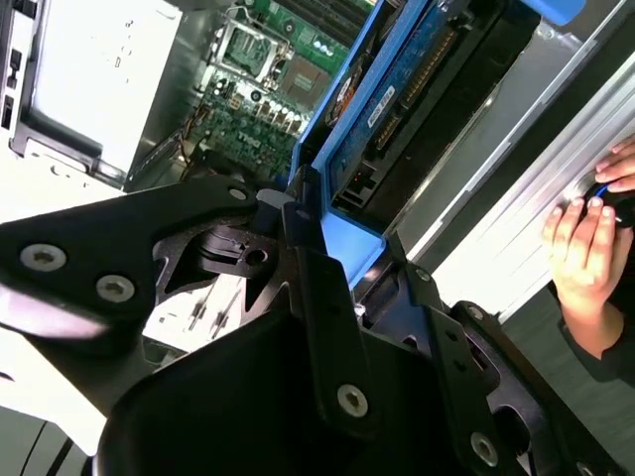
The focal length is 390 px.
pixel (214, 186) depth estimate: 11 centimeters
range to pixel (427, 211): 36 centimeters
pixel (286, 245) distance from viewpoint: 10 centimeters
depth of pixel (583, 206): 47 centimeters
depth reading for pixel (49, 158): 29 centimeters
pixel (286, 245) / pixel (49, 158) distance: 27 centimeters
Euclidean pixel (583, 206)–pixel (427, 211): 25 centimeters
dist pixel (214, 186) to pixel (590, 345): 75 centimeters
